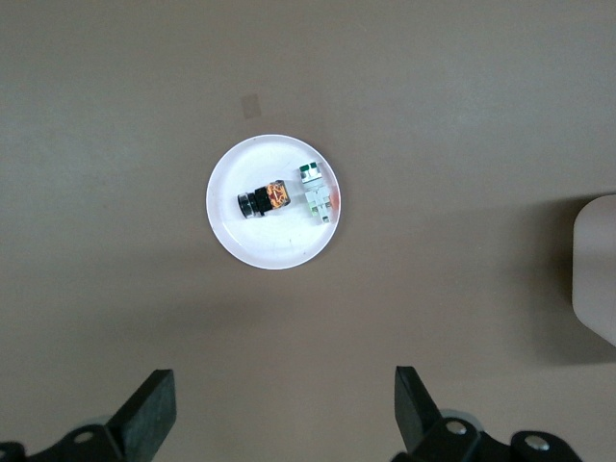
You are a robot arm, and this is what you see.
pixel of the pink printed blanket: can't see any pink printed blanket
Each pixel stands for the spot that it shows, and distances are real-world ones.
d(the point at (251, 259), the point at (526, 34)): 48.0 cm
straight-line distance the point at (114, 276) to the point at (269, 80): 36.2 cm
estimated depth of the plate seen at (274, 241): 53.7 cm
